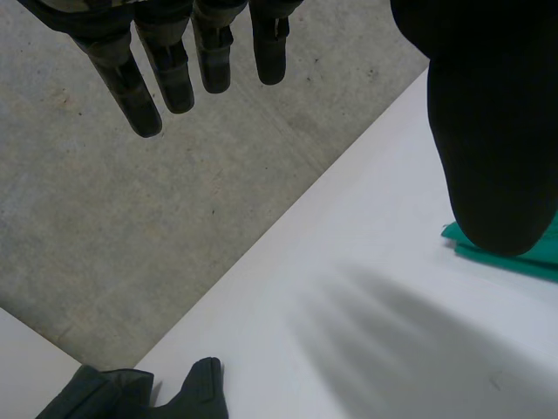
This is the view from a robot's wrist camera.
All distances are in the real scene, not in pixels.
The Euclidean distance from point (50, 389) to point (302, 162) measures 564 mm.
As the crow flies, point (196, 356) to point (196, 82) is 451 mm.
In terms of distance to the camera, between point (196, 356) and point (248, 112) the larger belongs to point (248, 112).
From where the picture was taken, point (50, 389) is about 521 mm away.
The range from the camera to point (540, 386) is 158 mm.
Measured in 3D, the distance from point (248, 112) to point (456, 363) is 544 mm.
